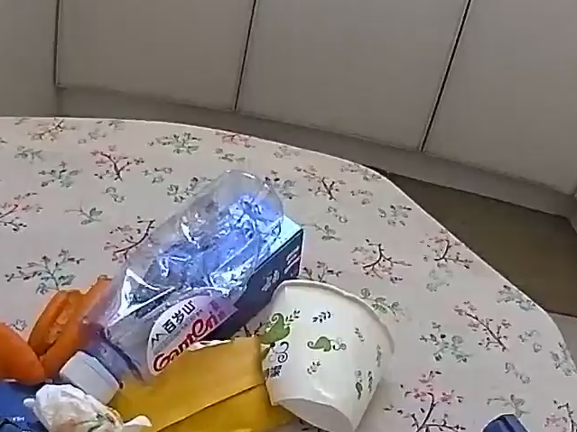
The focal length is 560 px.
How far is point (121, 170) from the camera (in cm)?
49.3
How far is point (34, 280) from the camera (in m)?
0.38
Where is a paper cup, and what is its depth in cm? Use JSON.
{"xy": [324, 342], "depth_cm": 31.6}
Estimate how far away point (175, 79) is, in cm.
108.0
